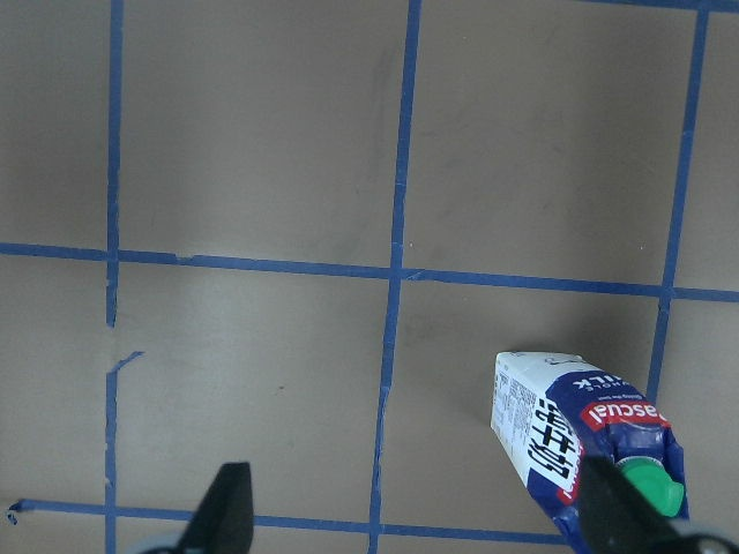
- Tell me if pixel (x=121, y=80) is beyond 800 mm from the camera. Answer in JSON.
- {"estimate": false}
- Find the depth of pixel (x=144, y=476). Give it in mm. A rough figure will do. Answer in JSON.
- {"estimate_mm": 491}
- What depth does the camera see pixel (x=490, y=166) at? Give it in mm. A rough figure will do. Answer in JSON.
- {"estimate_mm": 453}
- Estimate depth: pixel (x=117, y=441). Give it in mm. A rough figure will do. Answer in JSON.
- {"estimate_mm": 486}
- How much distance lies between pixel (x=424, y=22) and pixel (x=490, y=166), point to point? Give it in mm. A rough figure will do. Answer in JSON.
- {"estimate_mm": 129}
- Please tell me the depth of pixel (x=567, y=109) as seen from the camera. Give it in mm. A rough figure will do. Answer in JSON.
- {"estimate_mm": 446}
